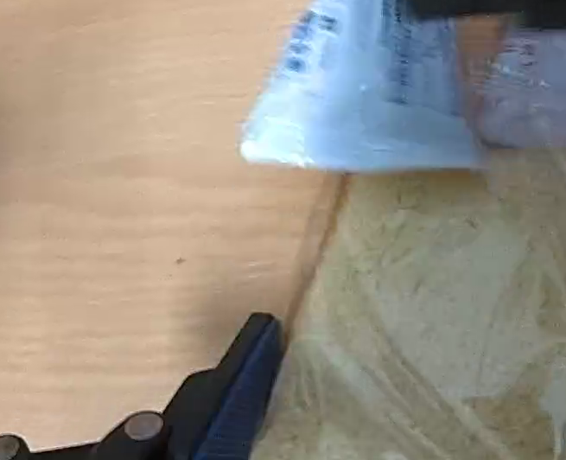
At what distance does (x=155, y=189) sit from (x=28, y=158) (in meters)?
0.046

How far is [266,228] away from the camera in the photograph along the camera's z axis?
0.501 feet

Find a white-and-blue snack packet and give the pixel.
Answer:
(357,67)

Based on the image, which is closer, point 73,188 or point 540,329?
point 540,329

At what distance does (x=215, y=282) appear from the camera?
0.486 feet

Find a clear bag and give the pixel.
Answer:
(461, 360)

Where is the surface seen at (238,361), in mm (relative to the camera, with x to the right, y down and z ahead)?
(-9, 25, 99)

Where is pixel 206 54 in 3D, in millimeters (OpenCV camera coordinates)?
(-28, -57, 169)

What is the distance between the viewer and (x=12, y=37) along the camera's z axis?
16.9 cm

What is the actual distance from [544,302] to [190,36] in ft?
0.451

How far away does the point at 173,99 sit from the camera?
0.164 m

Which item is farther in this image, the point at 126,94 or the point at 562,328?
the point at 126,94

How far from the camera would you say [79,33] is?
6.69 inches

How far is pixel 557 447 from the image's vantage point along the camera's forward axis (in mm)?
90

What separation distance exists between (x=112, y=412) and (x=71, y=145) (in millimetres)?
80

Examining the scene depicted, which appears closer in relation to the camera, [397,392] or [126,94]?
[397,392]

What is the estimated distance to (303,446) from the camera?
10.4 centimetres

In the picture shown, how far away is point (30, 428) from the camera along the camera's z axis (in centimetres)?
13.4

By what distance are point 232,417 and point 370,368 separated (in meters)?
0.031
